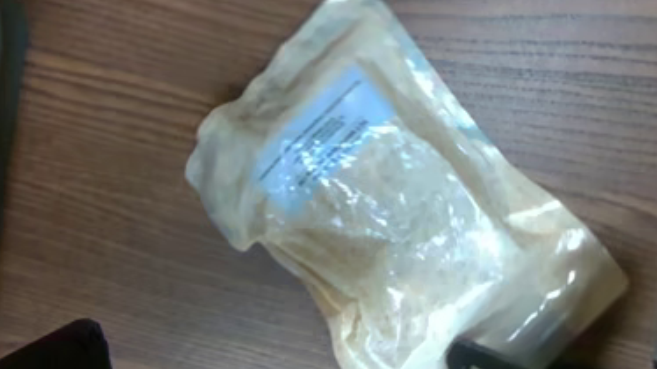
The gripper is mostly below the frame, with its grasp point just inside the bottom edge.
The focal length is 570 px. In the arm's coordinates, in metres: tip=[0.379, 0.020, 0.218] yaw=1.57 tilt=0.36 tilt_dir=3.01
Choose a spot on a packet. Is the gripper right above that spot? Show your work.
Packet: pixel (348, 171)
Where the gripper would land: (378, 179)
Error right in the image: about -0.016 m
Error up in the image: about 0.004 m
Image right, in the arm's axes = (cos(yaw), sin(yaw)) = (cos(1.57), sin(1.57)) = (0.001, 1.000)
Image up, in the arm's axes = (-sin(yaw), cos(yaw)) = (-1.000, 0.001)
Move = error right * image right + error up * image up = -0.016 * (0.001, 1.000) + 0.004 * (-1.000, 0.001) = (-0.004, -0.016) m
Goal = tip + move = (0.379, 0.020) + (-0.004, -0.016) = (0.375, 0.004) m
Distance to move = sqrt((-0.004)^2 + (-0.016)^2) = 0.016 m
Lined up (within 0.02 m)? 0.016 < 0.02, so yes
